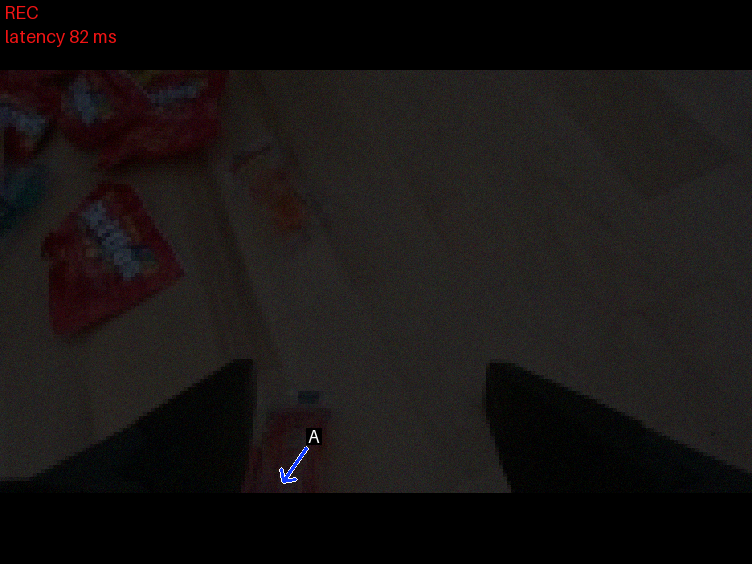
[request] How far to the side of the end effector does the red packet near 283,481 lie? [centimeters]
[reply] Just about 2.6 centimetres to the left.
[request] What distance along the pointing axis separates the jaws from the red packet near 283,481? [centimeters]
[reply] Roughly 6.4 centimetres.
